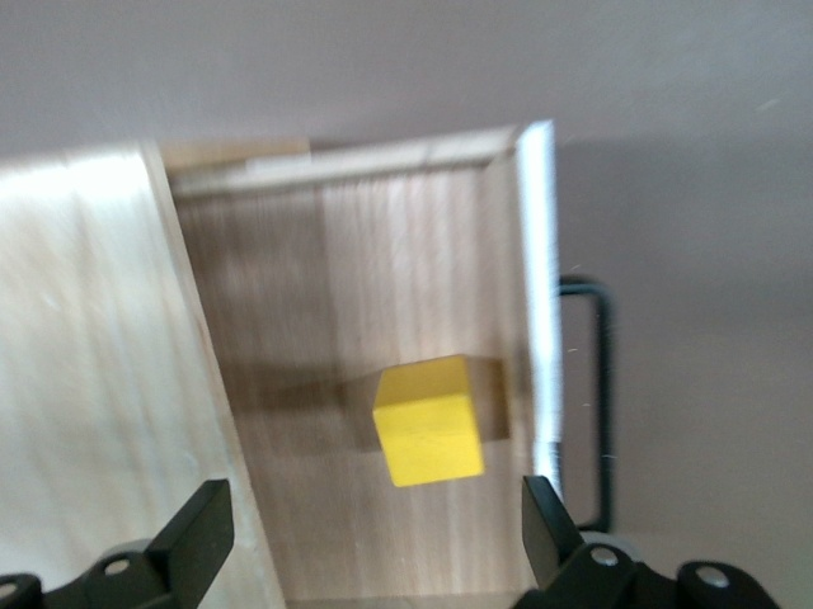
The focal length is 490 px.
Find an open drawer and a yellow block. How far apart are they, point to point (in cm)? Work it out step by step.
Open drawer: pixel (381, 253), depth ≈ 26.6 cm
Yellow block: pixel (428, 420), depth ≈ 24.9 cm
Offset across the image ≈ 9.0 cm
Depth offset = 26.6 - 24.9 = 1.7 cm
Total distance = √(offset across the image² + depth offset²) = √(9.0² + 1.7²) = 9.2 cm
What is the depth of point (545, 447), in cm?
23.0
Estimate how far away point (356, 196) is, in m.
0.257
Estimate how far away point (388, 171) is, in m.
0.248
